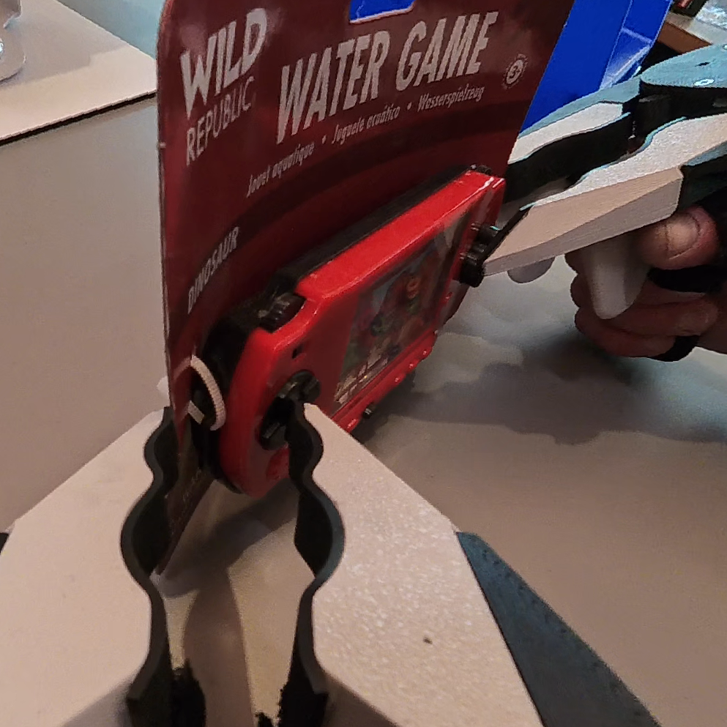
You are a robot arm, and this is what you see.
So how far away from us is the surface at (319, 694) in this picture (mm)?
64

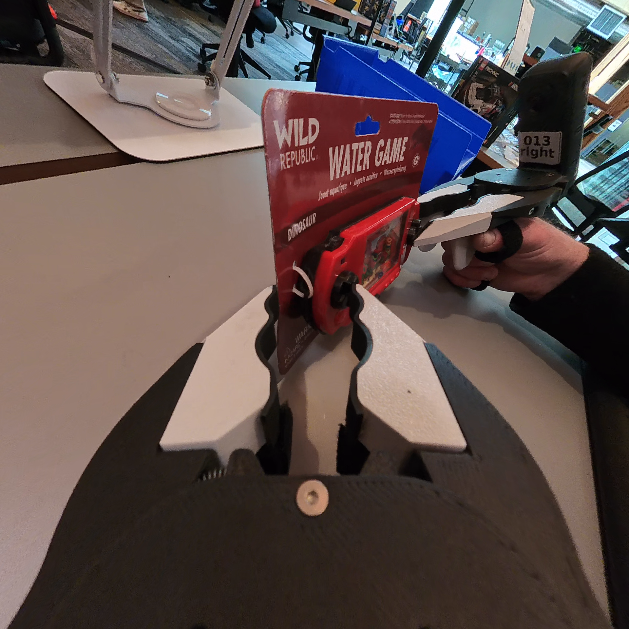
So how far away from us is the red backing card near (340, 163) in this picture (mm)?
130

